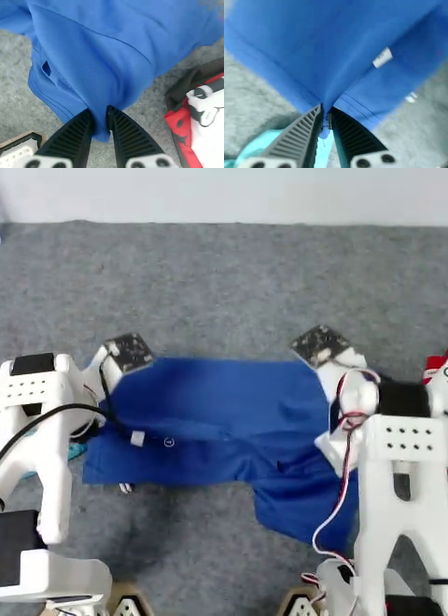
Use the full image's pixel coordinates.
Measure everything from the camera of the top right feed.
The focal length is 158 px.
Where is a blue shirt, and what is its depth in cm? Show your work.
Position in the image: (339, 46)
Opposite edges: (250, 68), (435, 68)
Size in the image = 435 - 250 = 185 px
Real size ≈ 17.2 cm
Distance = focal length · real size / size in the image = 158 · 17.2 / 185 = 14.7 cm
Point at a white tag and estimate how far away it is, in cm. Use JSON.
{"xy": [382, 57], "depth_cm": 13.6}
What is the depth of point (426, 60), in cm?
13.7
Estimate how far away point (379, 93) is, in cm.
14.5
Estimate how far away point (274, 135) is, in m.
0.16
